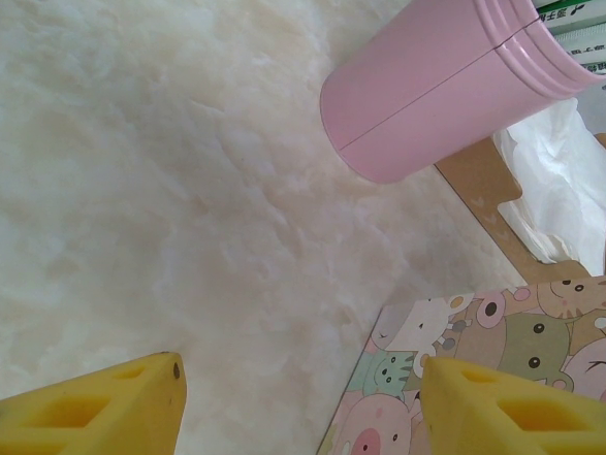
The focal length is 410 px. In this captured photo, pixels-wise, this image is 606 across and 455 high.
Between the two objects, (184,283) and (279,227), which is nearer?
(184,283)

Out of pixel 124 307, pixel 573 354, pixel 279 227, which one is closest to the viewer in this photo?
pixel 573 354

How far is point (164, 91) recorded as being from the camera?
247 millimetres

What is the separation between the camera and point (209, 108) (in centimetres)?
26.1

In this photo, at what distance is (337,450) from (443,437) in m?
0.174

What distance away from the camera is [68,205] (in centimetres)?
20.4

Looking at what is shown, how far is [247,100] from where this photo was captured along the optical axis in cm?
27.8

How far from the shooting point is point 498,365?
0.622 ft

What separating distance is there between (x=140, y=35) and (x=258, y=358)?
0.209 m

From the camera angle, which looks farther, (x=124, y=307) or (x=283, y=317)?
(x=283, y=317)

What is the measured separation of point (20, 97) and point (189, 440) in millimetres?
195

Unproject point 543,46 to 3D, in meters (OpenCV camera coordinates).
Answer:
(0.113, -0.085, 0.190)

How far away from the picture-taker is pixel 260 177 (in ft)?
0.883

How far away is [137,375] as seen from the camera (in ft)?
0.258

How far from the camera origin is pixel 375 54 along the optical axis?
0.870 ft

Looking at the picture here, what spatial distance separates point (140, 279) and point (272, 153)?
12.1 cm

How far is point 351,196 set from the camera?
0.308 meters

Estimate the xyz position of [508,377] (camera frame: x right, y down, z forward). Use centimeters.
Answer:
(4.0, 2.9, 7.8)

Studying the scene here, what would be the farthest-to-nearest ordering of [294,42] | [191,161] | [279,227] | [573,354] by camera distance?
[294,42] → [279,227] → [191,161] → [573,354]

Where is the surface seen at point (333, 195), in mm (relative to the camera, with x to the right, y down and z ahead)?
(23, -24, 299)

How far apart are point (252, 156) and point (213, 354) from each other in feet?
0.417

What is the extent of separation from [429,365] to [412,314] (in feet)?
0.601

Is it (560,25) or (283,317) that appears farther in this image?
(283,317)
